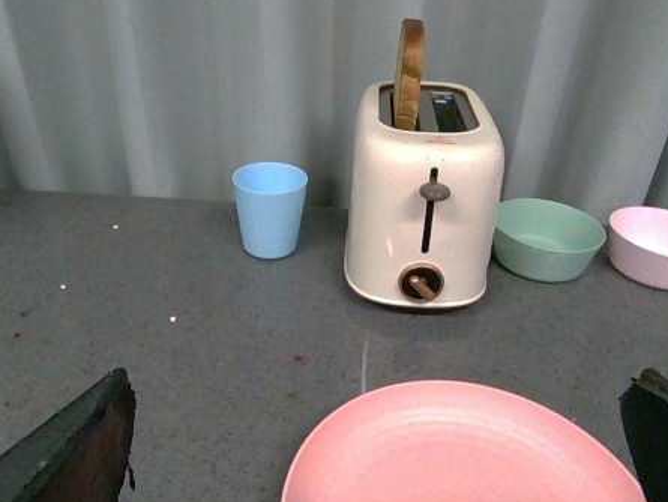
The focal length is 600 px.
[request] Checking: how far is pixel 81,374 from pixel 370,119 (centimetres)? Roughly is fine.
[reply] ~33 centimetres
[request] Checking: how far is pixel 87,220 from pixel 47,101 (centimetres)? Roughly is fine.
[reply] ~15 centimetres
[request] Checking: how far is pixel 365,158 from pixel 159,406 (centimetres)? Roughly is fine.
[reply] ~26 centimetres
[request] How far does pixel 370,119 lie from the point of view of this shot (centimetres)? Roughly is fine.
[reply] ~53 centimetres
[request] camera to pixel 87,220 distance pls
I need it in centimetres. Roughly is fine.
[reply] ~72 centimetres
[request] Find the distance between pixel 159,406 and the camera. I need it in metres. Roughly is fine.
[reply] ~0.45 metres
